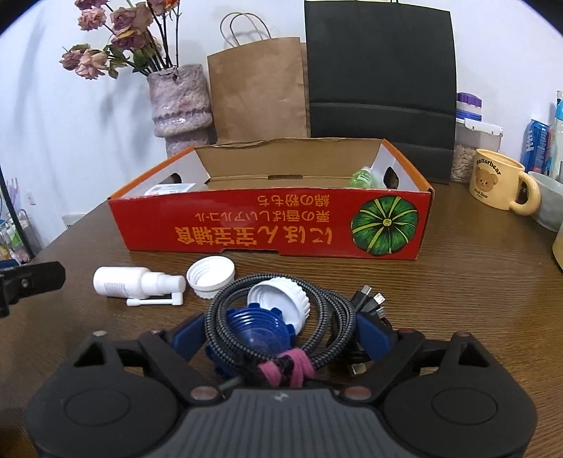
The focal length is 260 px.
* **the spot at pixel (x=100, y=191) depth from viewpoint:** 773 mm
* **the spot at pixel (x=327, y=90) camera distance:** 364 mm
* **deeper object, the spot at pixel (x=272, y=249) vs the spot at pixel (x=409, y=140):** the spot at pixel (x=409, y=140)
* **measured depth of the spot at pixel (x=229, y=224):** 233 mm
* **the spot at pixel (x=204, y=49) depth estimate:** 442 mm
* **the spot at pixel (x=272, y=249) to the spot at pixel (x=204, y=49) dist:** 531 mm
* **camera-to-spot at pixel (x=246, y=358) distance:** 110 mm
* **the spot at pixel (x=229, y=224) distance from the spot at pixel (x=246, y=358):** 147 mm
